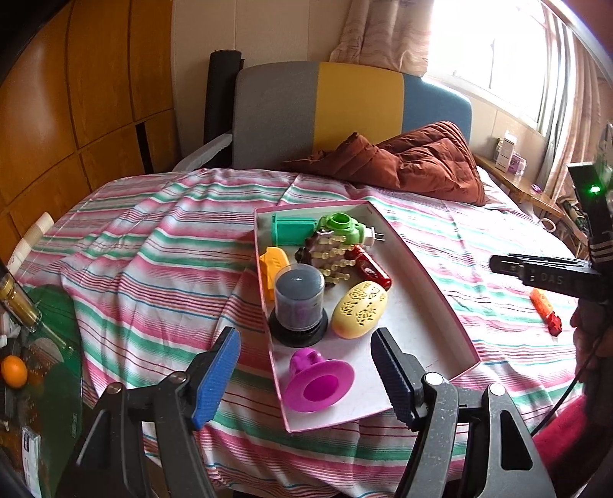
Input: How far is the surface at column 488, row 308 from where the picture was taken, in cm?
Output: Estimated at 25.5 cm.
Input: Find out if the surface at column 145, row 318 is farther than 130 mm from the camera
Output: yes
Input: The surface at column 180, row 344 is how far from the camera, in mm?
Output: The surface at column 180, row 344 sits about 212 mm away.
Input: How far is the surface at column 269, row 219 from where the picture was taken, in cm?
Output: It's about 35.1 cm away.
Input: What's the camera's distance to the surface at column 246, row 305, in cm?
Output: The depth is 25.2 cm.
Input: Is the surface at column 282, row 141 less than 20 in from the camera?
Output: no
